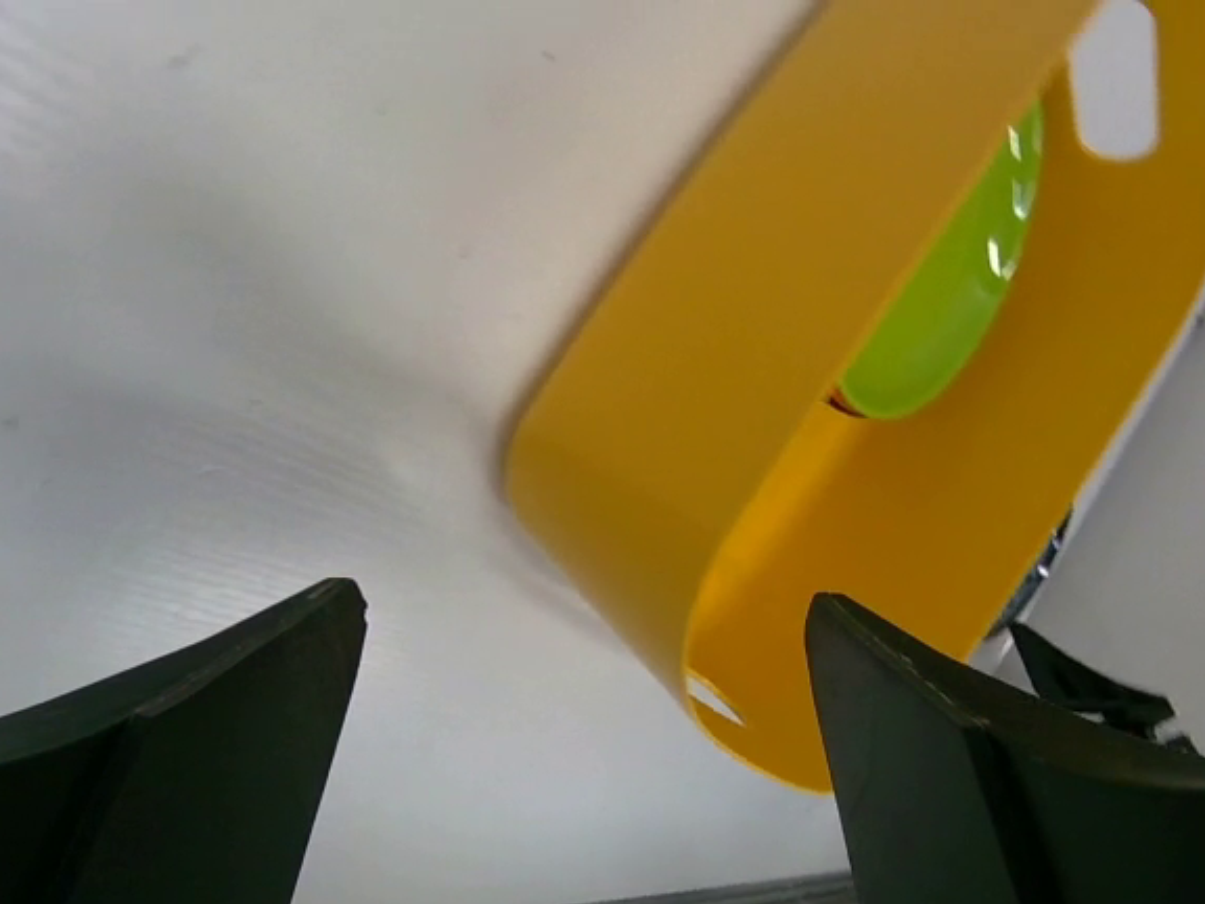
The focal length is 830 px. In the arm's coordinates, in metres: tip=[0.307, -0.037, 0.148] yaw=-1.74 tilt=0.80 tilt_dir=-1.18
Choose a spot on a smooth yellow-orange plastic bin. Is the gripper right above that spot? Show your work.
Smooth yellow-orange plastic bin: pixel (685, 471)
Where the gripper would land: (291, 397)
Offset right in the picture ≈ 0.071 m
Offset up in the picture ≈ -0.011 m
Picture right, in the arm's axes = (cos(yaw), sin(yaw)) = (cos(-1.74), sin(-1.74)) = (-0.168, -0.986)
Picture up, in the arm's axes = (-sin(yaw), cos(yaw)) = (0.986, -0.168)
Move = offset right × picture right + offset up × picture up = 0.071 × (-0.168, -0.986) + (-0.011) × (0.986, -0.168) = (-0.023, -0.068) m
Goal = tip + move = (0.307, -0.037) + (-0.023, -0.068) = (0.284, -0.105) m
Distance to move = √((-0.023)² + (-0.068)²) = 0.072 m
Lined up (within 0.02 m)? 0.072 ≥ 0.02, so no
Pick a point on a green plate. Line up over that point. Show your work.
Green plate: pixel (931, 333)
Where the gripper would land: (291, 397)
Offset right in the picture ≈ 0.254 m
Offset up in the picture ≈ -0.013 m (measured in the arm's xy plane; from this camera angle, the point appears above the landing spot)
Picture right, in the arm's axes = (cos(yaw), sin(yaw)) = (cos(-1.74), sin(-1.74)) = (-0.168, -0.986)
Picture up, in the arm's axes = (-sin(yaw), cos(yaw)) = (0.986, -0.168)
Move = offset right × picture right + offset up × picture up = 0.254 × (-0.168, -0.986) + (-0.013) × (0.986, -0.168) = (-0.055, -0.248) m
Goal = tip + move = (0.307, -0.037) + (-0.055, -0.248) = (0.252, -0.285) m
Distance to move = √((-0.055)² + (-0.248)²) = 0.254 m
Lined up already (within 0.02 m)? 0.254 ≥ 0.02, so no
